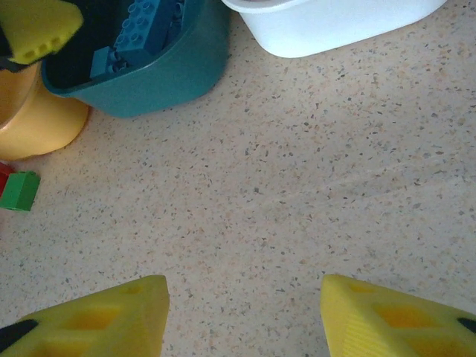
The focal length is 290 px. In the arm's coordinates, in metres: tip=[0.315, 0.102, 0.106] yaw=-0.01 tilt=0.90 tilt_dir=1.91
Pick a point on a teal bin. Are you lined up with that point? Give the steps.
Teal bin: pixel (149, 82)
Spot straight below the gripper: (306, 291)
Offset right in the image ≈ -0.092 m
Offset up in the image ≈ 0.148 m
Image right, in the arm's axes = (cos(yaw), sin(yaw)) = (cos(-0.01), sin(-0.01)) = (1.000, -0.010)
Image up, in the arm's axes = (-sin(yaw), cos(yaw)) = (0.010, 1.000)
Move = offset right * image right + offset up * image up = -0.092 * (1.000, -0.010) + 0.148 * (0.010, 1.000) = (-0.091, 0.149) m
Goal = tip + move = (0.315, 0.102) + (-0.091, 0.149) = (0.224, 0.251) m
Distance to move = sqrt((-0.091)^2 + 0.149^2) = 0.175 m
Lined up (within 0.02 m)? 0.175 >= 0.02, so no
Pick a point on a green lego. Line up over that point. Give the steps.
Green lego: pixel (20, 191)
Spot straight below the gripper: (306, 291)
Offset right in the image ≈ -0.282 m
Offset up in the image ≈ 0.099 m
Image right, in the arm's axes = (cos(yaw), sin(yaw)) = (cos(-0.01), sin(-0.01)) = (1.000, -0.010)
Image up, in the arm's axes = (-sin(yaw), cos(yaw)) = (0.010, 1.000)
Move = offset right * image right + offset up * image up = -0.282 * (1.000, -0.010) + 0.099 * (0.010, 1.000) = (-0.281, 0.102) m
Goal = tip + move = (0.315, 0.102) + (-0.281, 0.102) = (0.034, 0.204) m
Distance to move = sqrt((-0.281)^2 + 0.102^2) = 0.299 m
Already lined up (within 0.02 m)? 0.299 >= 0.02, so no
